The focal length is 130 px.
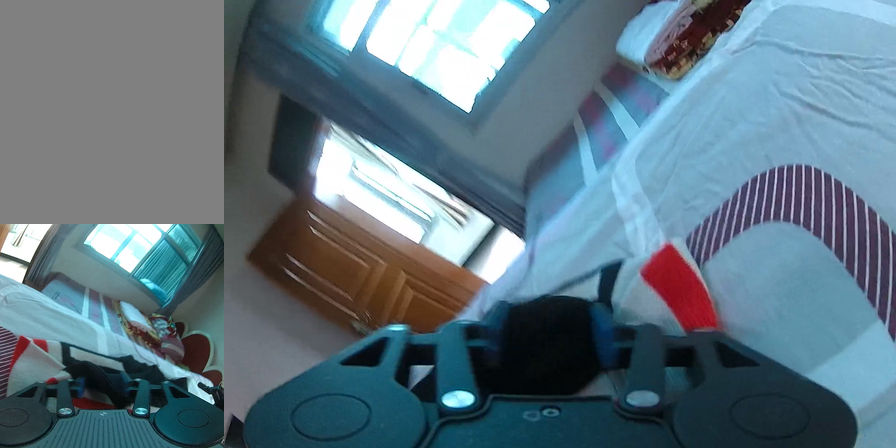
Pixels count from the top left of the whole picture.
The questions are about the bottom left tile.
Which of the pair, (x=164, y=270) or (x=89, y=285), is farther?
(x=164, y=270)

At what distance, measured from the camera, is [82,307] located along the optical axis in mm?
1056

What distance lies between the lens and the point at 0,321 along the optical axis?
0.121 meters

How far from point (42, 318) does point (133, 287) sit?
1780 millimetres

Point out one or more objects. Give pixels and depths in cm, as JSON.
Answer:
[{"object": "red headboard", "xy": [196, 350], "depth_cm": 162.0}, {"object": "patterned bed sheet", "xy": [17, 305], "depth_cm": 16.2}, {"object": "small white knit garment", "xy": [34, 360], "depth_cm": 11.5}]

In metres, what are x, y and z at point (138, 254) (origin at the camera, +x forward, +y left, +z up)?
(1.581, -0.402, 1.187)

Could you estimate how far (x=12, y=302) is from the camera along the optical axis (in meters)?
0.158

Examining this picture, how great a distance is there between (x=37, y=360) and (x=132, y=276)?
72.93 inches

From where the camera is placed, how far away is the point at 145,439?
1.69 inches

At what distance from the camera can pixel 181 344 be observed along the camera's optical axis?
1519 mm

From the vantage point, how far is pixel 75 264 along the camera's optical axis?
140.2 cm

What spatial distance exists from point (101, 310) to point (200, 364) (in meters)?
1.523

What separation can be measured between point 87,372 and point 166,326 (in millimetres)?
1678

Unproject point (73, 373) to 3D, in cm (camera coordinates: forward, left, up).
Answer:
(13.0, 4.1, -4.1)

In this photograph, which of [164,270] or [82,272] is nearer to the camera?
[82,272]

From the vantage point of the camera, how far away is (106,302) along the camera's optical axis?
1586mm

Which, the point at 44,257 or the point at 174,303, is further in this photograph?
the point at 174,303

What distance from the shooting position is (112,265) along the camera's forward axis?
1532 millimetres
